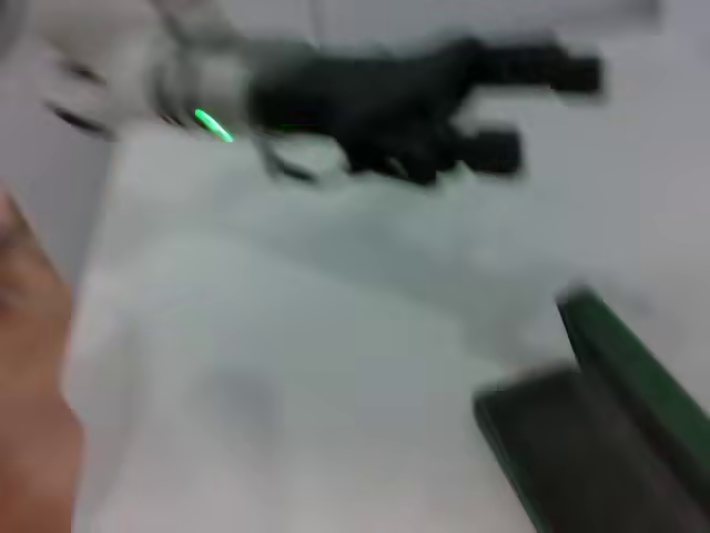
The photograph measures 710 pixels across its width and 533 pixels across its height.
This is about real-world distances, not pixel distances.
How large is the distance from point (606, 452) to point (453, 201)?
0.277 meters

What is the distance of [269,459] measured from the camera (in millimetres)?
394

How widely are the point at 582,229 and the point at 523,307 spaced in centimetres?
10.0

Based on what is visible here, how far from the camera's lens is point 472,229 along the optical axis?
541 mm

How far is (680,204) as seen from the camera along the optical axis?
1.727ft

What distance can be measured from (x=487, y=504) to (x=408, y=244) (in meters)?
0.232

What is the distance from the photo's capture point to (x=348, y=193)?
0.606 metres

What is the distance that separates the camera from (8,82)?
676mm

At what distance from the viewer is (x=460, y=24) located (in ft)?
2.340

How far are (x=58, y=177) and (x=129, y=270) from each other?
0.869 ft

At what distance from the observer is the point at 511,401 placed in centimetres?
38.6

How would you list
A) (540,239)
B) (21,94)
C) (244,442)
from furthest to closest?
(21,94) → (540,239) → (244,442)

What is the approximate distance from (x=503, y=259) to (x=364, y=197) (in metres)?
0.152

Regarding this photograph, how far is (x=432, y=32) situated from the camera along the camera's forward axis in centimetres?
71.1

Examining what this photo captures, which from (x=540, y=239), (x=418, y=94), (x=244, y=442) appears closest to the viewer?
(x=418, y=94)

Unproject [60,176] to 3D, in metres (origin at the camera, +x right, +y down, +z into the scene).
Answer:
(-0.334, -0.103, 0.750)

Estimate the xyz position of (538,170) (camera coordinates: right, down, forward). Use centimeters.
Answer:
(15.5, -8.7, 59.4)

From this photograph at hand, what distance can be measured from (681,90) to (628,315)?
363 millimetres

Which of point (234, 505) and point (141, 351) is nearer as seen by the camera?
point (234, 505)

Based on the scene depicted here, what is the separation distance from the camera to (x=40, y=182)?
0.753 m

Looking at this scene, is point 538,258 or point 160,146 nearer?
point 538,258

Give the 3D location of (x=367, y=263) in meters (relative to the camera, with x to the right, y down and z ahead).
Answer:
(0.004, -0.004, 0.524)
